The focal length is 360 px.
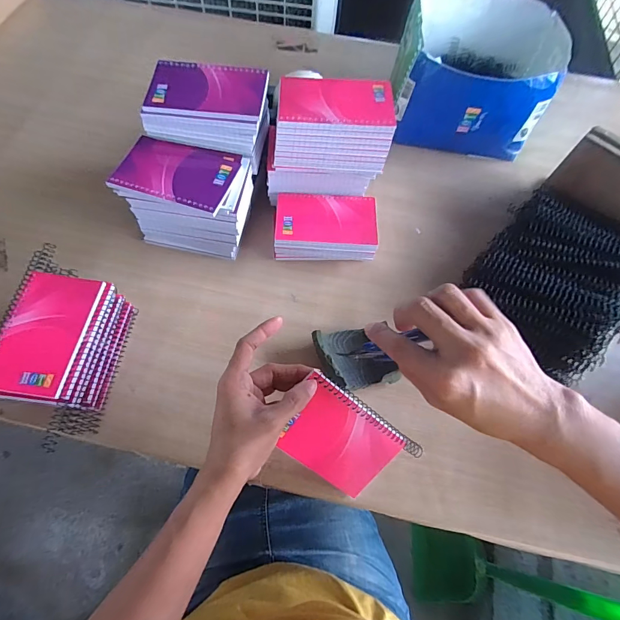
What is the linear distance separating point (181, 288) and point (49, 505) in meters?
1.198

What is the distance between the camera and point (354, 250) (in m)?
0.476

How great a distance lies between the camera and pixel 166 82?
0.413 metres

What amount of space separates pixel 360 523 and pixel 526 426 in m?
0.381

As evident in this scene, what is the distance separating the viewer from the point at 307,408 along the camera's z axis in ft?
1.091

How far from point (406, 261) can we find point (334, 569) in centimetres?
43.0

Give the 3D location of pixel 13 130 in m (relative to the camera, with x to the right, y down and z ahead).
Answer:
(-0.511, -0.308, 0.601)

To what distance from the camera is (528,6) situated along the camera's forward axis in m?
0.594

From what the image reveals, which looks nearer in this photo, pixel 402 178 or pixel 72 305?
pixel 72 305

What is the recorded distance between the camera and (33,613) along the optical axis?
1.019 m

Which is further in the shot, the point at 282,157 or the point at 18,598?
the point at 18,598

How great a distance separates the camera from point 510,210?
1.907 ft

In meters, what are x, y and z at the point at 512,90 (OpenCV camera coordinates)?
(0.273, -0.298, 0.519)

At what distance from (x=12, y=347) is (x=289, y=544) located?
419 mm

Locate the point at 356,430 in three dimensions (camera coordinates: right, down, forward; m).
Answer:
(0.044, 0.117, 0.352)

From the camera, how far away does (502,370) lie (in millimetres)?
239

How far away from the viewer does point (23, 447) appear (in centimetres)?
120.5

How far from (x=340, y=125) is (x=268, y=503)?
1.719ft

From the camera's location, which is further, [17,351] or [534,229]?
[534,229]

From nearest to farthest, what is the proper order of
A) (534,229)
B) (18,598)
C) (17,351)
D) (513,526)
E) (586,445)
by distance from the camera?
1. (586,445)
2. (17,351)
3. (513,526)
4. (534,229)
5. (18,598)

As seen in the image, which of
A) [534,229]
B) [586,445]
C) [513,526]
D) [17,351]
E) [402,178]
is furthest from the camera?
[402,178]

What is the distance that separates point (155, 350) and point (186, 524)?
21.6 cm

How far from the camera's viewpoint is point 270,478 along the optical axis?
1.251 ft
